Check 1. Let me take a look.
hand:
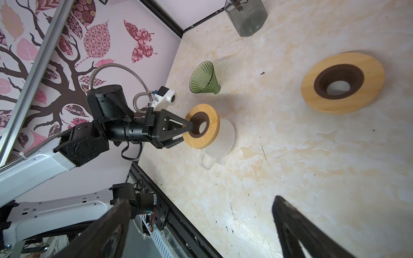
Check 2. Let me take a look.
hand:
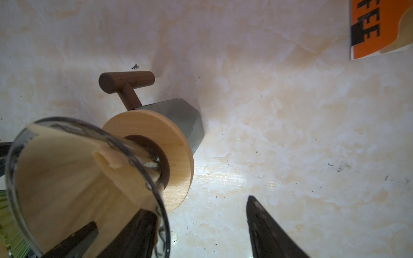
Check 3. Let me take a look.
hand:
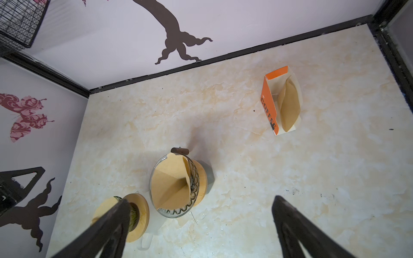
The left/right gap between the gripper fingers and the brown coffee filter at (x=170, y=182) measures 2.5 inches to the left.
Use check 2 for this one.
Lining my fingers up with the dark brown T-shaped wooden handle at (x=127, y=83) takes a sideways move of 3.1 inches to the left.
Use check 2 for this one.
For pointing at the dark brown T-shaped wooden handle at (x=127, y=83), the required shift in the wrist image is up.
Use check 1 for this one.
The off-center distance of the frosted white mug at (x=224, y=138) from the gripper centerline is 2.3 inches to the right.
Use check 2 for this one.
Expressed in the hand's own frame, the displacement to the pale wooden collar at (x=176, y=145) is 0.8 inches to the left, 0.6 inches up and 1.7 inches forward.
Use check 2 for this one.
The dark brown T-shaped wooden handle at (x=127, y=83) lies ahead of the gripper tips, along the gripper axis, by 4.0 inches.
